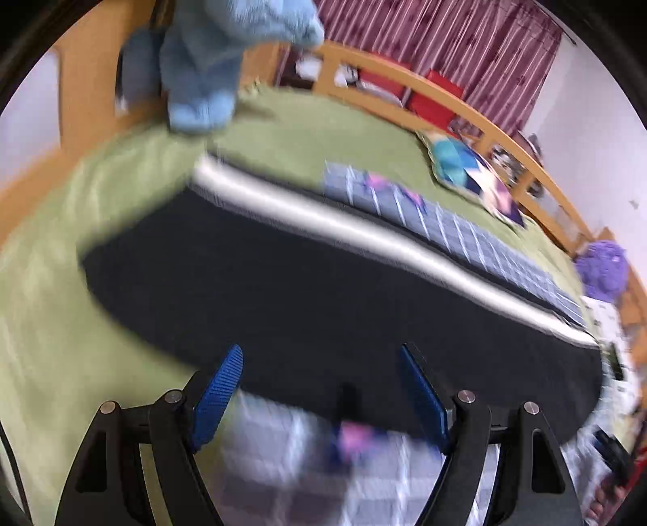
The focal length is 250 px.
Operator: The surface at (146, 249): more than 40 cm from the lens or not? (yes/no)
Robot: No.
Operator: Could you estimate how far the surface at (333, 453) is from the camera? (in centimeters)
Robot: Its depth is about 13.1 cm.
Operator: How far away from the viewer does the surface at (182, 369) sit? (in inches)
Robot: I'd estimate 5.3 in.
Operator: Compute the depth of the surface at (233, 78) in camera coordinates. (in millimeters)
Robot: The depth is 347 mm.
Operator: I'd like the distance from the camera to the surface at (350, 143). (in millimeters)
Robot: About 513 mm.
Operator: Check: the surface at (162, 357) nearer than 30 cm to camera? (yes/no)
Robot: Yes.
